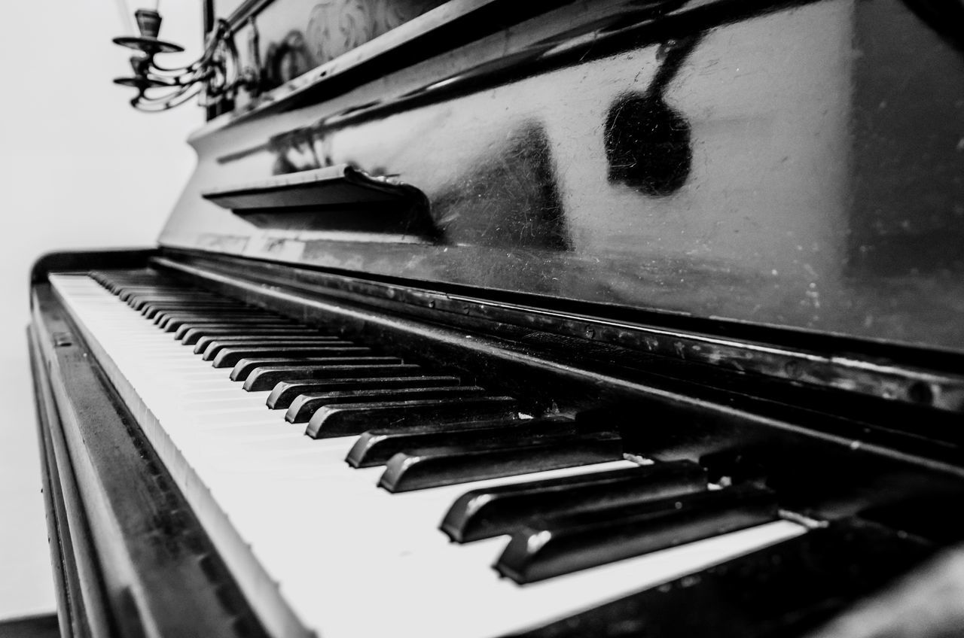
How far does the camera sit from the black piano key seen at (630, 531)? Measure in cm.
28.6
